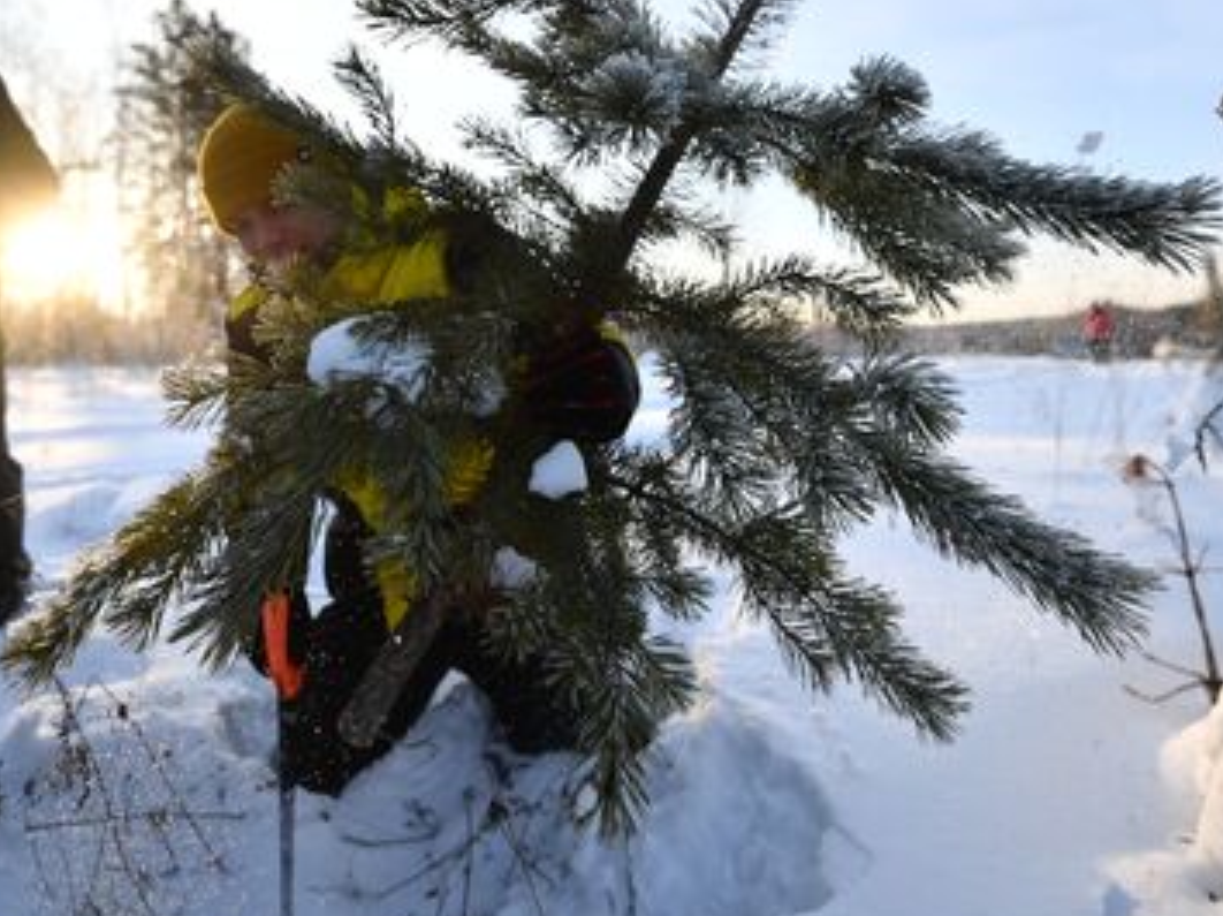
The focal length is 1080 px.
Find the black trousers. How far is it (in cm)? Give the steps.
Position in the image: (347, 668)
Edges: (281, 706), (551, 689)
Size in pixels = √((551 − 281)² + (706 − 689)²) = 271 px
True size ≈ 54.6 cm
Distance from the camera = focal length × true size ÷ size in pixels = 1080 × 54.6 ÷ 271 = 217.6 cm
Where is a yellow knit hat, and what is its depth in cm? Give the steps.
Position in the image: (243, 164)
Edges: (212, 216), (267, 119)
Size in pixels = √((267 − 212)² + (216 − 119)²) = 112 px
True size ≈ 20.0 cm
Distance from the camera = focal length × true size ÷ size in pixels = 1080 × 20.0 ÷ 112 = 192.9 cm
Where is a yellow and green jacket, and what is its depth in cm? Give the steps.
Position in the image: (354, 298)
Edges: (388, 202), (402, 617)
Size in pixels = √((402 − 388)² + (617 − 202)²) = 415 px
True size ≈ 61.7 cm
Distance from the camera = focal length × true size ÷ size in pixels = 1080 × 61.7 ÷ 415 = 160.6 cm
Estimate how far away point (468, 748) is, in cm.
226.8
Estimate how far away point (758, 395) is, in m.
1.427
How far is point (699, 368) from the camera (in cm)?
141.5
